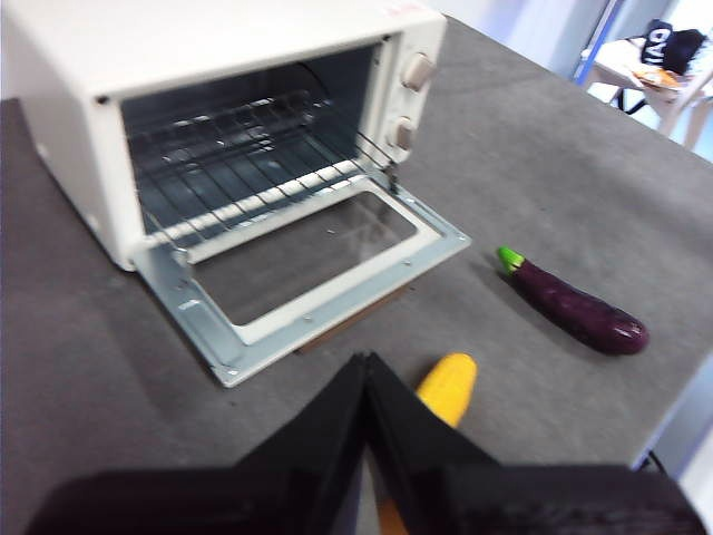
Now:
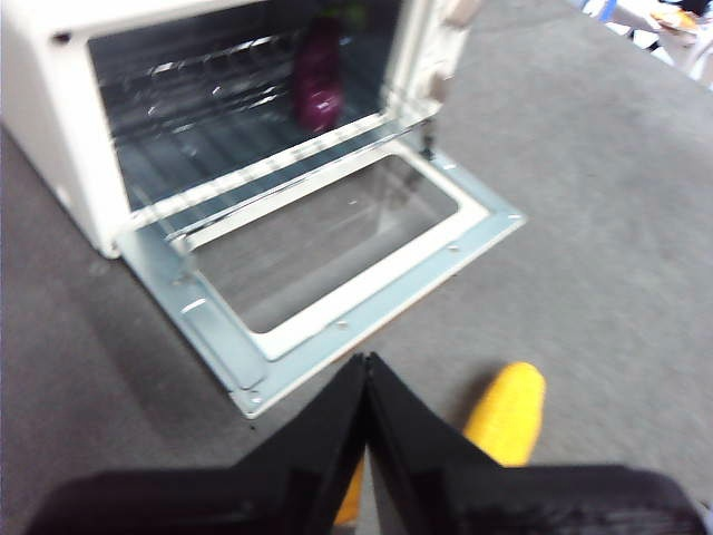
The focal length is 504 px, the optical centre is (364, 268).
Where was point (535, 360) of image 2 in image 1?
[475, 354]
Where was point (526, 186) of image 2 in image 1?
[483, 218]
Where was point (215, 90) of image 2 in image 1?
[220, 142]
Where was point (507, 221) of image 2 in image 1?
[455, 242]
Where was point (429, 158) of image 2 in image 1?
[395, 193]
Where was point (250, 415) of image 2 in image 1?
[227, 383]
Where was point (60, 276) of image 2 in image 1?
[88, 287]
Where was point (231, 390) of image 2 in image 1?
[213, 365]
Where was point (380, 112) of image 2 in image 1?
[356, 157]
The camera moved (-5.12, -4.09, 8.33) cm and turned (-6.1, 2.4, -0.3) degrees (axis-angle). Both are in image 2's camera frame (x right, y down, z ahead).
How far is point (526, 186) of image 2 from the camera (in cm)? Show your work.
In image 1: (483, 218)
Lens distortion: small
With the camera's turn undone = (483, 218) rotated by (6.1, -2.4, 0.3) degrees = (463, 164)
Parallax in x = 463 - 526 = -63 px
Pixels from centre = 463 - 364 = 99 px
Depth = (focal length * move right - pixels from centre * move ahead) / parallax = (504 * (-5.12) - 99 * 8.33) / (-63) = (-2580.48 - 824.67) / (-63) = -3405.15 / (-63) = 54.1 cm
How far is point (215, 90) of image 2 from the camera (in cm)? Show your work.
In image 1: (220, 142)
Lens distortion: small
With the camera's turn undone = (220, 142) rotated by (6.1, -2.4, 0.3) degrees = (192, 80)
Parallax in x = 192 - 215 = -23 px
Pixels from centre = 192 - 364 = -172 px
Depth = (focal length * move right - pixels from centre * move ahead) / parallax = (504 * (-5.12) - (-172) * 8.33) / (-23) = (-2580.48 - (-1432.76)) / (-23) = -1147.72 / (-23) = 49.9 cm
